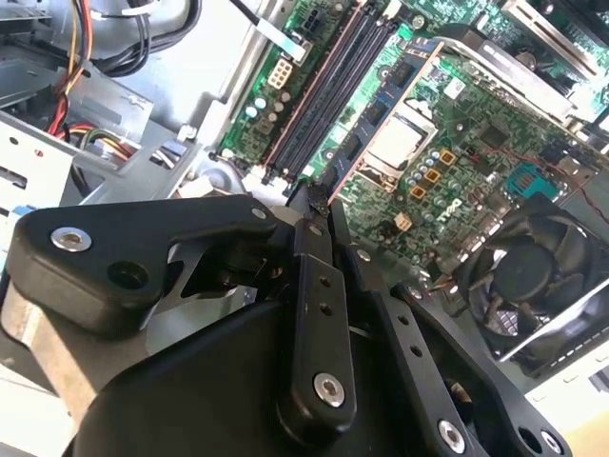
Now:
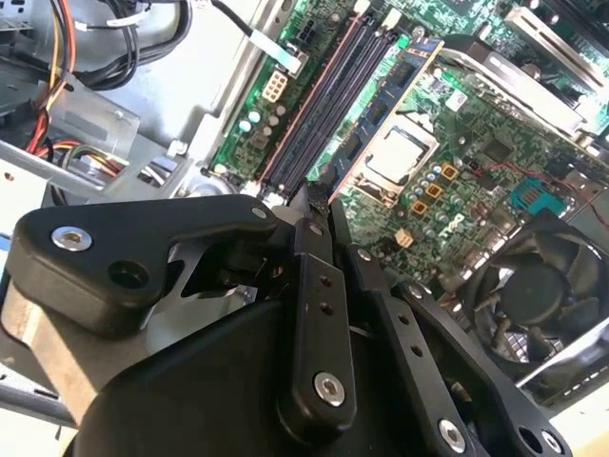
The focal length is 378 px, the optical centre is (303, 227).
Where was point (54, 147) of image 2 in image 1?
[70, 131]
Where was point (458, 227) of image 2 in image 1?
[455, 211]
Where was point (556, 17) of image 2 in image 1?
[550, 7]
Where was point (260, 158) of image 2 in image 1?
[265, 143]
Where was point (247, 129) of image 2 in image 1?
[254, 115]
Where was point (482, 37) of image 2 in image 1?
[480, 26]
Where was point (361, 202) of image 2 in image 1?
[362, 186]
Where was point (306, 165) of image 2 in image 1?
[310, 149]
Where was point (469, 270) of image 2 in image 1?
[466, 254]
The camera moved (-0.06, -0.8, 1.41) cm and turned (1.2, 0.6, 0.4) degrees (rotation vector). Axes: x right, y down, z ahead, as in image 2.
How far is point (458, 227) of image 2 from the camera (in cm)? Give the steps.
Same point in image 1: (455, 211)
Lens distortion: small
With the camera's turn undone = (455, 211) rotated by (-1.2, -0.6, -0.4) degrees = (450, 218)
Shift in y = 218 - 227 = -9 px, too small to triangulate
Estimated depth ≈ 33.0 cm
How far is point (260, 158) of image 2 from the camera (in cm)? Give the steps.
Same point in image 1: (265, 143)
Lens distortion: small
With the camera's turn undone = (265, 143) rotated by (-1.2, -0.6, -0.4) degrees = (261, 151)
Shift in y = 151 - 158 = -7 px, too small to triangulate
Estimated depth ≈ 29.6 cm
